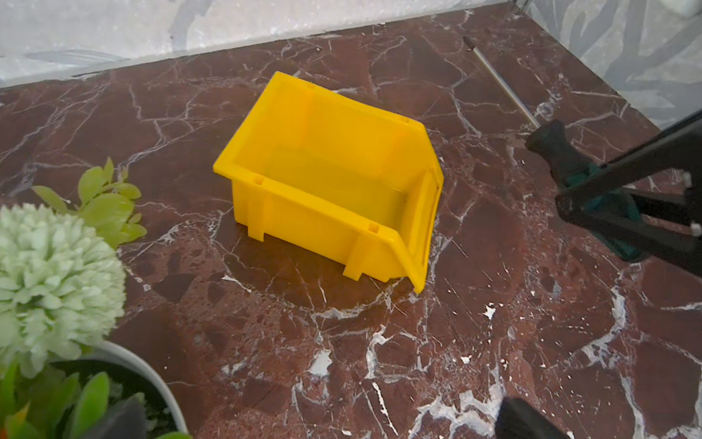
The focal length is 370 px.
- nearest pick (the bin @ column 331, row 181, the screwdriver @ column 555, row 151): The screwdriver.
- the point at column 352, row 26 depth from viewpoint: 57 centimetres.
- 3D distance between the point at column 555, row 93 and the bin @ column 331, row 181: 38 centimetres.
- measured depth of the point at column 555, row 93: 54 centimetres.
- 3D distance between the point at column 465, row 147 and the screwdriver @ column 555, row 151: 22 centimetres.
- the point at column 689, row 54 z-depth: 56 centimetres.
